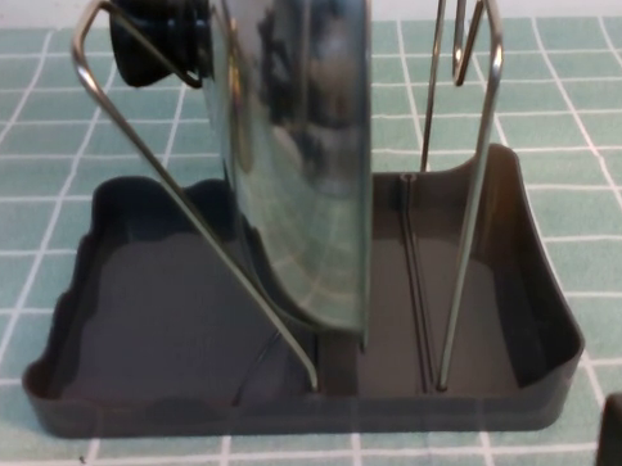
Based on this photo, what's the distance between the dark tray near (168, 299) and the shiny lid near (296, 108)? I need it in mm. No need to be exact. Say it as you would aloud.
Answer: One hundred eighty-two millimetres.
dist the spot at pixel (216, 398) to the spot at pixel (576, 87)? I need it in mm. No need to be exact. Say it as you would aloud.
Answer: Three hundred twenty-eight millimetres.
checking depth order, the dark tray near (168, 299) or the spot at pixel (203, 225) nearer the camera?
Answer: The spot at pixel (203, 225).
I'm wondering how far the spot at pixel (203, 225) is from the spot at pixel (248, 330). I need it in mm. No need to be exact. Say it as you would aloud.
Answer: Eighty-two millimetres.
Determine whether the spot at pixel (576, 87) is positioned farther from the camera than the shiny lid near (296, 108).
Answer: Yep.
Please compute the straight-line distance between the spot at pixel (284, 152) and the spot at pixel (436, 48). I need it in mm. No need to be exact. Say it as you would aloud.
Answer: Three hundred forty-three millimetres.
